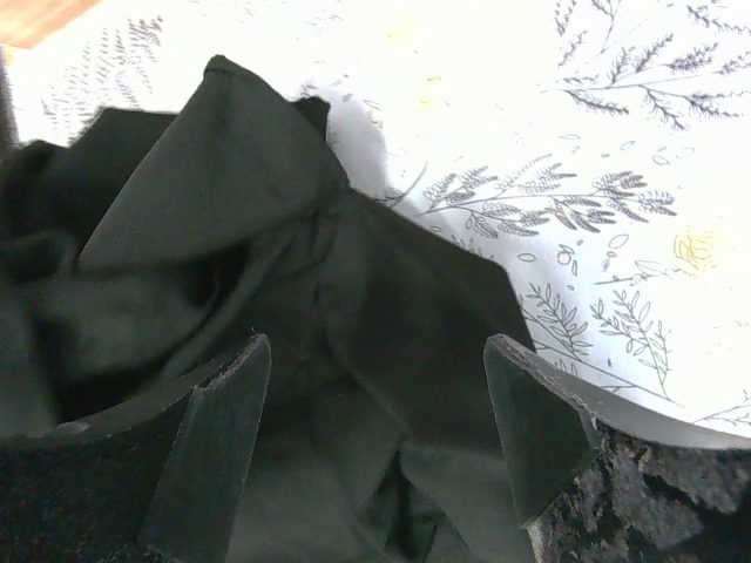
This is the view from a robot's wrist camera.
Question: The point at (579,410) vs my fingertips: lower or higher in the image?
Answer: Lower.

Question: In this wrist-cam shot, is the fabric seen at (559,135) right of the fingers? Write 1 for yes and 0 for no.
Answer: 1

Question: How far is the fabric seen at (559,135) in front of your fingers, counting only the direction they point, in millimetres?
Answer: Roughly 101 millimetres.

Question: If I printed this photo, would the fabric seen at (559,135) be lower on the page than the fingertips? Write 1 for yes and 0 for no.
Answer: 0.

